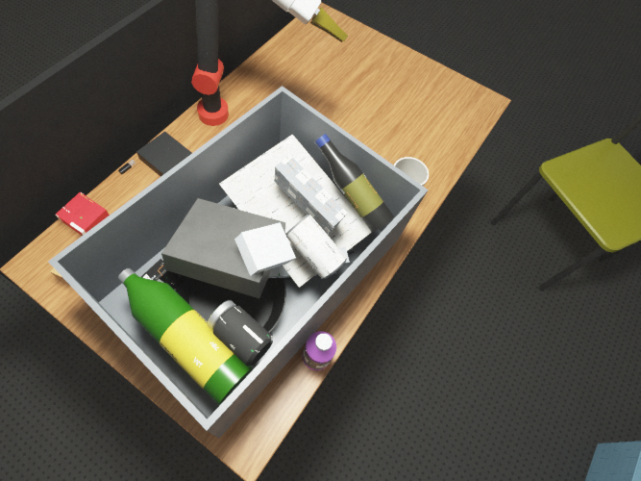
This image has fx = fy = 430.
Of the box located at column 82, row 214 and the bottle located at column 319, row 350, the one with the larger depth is the box.
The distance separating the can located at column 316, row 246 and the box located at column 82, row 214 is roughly 56.8 cm.
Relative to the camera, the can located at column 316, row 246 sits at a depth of 84.9 cm.
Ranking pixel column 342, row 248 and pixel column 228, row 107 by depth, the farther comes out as pixel column 228, row 107.
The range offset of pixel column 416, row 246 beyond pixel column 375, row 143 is 92.5 cm.
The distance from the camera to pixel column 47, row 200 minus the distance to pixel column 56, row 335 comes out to -73.0 cm.
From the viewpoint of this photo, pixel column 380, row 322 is 194.1 cm away.
